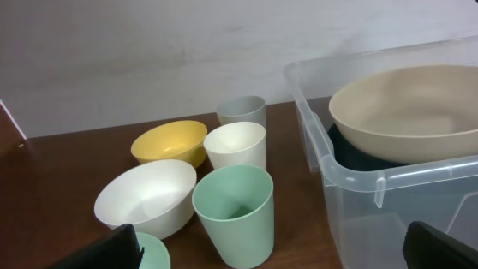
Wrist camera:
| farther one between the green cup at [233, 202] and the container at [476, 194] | green cup |
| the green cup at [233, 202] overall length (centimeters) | 10 |
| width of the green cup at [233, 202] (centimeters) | 6 |
